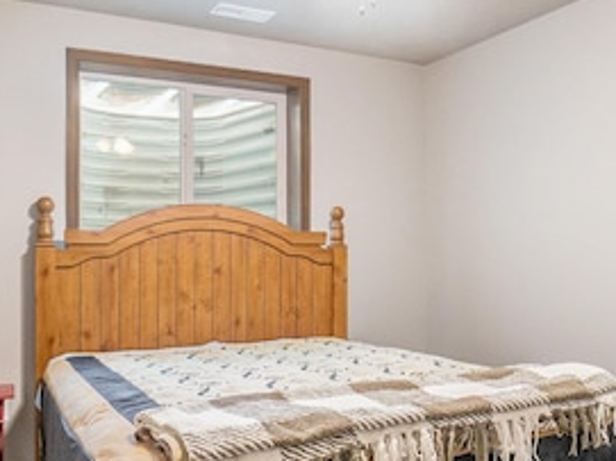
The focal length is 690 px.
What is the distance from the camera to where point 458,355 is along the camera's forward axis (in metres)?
4.19

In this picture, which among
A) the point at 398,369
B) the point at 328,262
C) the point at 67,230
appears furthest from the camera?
the point at 328,262

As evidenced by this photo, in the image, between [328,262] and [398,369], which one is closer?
[398,369]

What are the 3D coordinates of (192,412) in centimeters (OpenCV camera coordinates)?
(-28, 44, 168)

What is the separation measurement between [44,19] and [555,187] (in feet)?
9.04

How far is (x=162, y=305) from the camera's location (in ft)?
11.9

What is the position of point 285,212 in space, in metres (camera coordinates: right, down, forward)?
(-0.14, -0.11, 4.29)

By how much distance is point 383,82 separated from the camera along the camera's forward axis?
4.49m

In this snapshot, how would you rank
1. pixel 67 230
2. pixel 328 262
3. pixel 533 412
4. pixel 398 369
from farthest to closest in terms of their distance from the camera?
pixel 328 262
pixel 67 230
pixel 398 369
pixel 533 412

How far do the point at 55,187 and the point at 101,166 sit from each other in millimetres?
334

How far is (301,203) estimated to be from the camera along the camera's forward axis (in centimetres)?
421

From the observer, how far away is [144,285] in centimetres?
358

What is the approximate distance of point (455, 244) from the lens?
425 cm

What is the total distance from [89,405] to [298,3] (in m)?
2.23

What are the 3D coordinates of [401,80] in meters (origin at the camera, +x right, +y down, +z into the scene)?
(0.62, -0.98, 4.55)

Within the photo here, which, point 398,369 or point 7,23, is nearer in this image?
point 398,369

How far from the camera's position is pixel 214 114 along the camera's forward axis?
416 centimetres

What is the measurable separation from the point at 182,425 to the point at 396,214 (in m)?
3.13

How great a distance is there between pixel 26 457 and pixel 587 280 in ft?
9.55

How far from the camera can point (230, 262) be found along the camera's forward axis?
3803mm

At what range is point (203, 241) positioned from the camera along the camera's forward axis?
3.74 meters

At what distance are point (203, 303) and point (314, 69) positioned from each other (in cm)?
160
